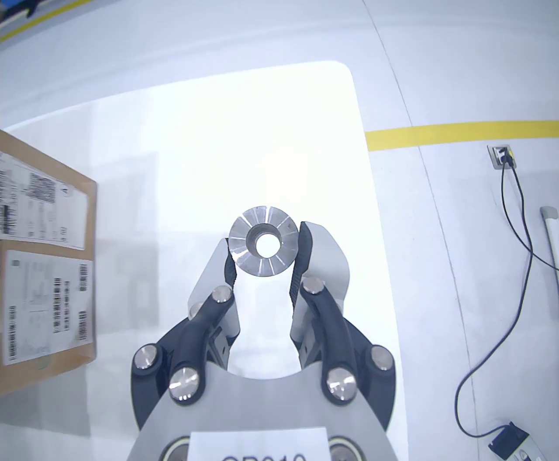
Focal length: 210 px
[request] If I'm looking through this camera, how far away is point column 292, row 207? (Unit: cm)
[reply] Approximately 25.6 cm.
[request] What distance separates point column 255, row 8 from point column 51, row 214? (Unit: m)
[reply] Approximately 1.616 m.
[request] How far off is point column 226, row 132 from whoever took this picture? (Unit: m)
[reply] Approximately 0.280 m.
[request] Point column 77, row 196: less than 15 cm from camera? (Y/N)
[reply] N.
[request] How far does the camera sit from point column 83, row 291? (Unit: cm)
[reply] Approximately 24.5 cm.
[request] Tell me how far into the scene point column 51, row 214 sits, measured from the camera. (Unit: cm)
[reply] Approximately 21.5 cm.
